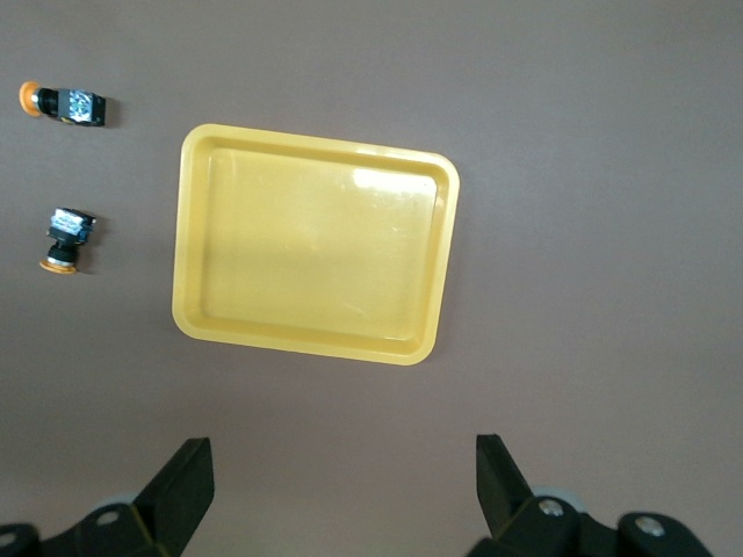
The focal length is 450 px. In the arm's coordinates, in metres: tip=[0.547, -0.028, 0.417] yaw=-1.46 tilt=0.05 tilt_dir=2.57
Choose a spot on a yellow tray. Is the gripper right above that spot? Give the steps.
Yellow tray: at (314, 240)
Going straight down, the gripper lands at: (372, 276)
Offset right in the image ≈ -0.073 m
Offset up in the image ≈ 0.048 m
Image right, in the arm's axes = (cos(yaw), sin(yaw)) = (cos(-1.46), sin(-1.46)) = (0.111, -0.994)
Image up, in the arm's axes = (-sin(yaw), cos(yaw)) = (0.994, 0.111)
Move = offset right · image right + offset up · image up = -0.073 · (0.111, -0.994) + 0.048 · (0.994, 0.111) = (0.040, 0.078) m
New position = tip + move = (0.547, -0.028) + (0.040, 0.078) = (0.587, 0.050) m
Distance to move = √(0.040² + 0.078²) = 0.088 m
Lined up (within 0.02 m)? 0.088 ≥ 0.02, so no
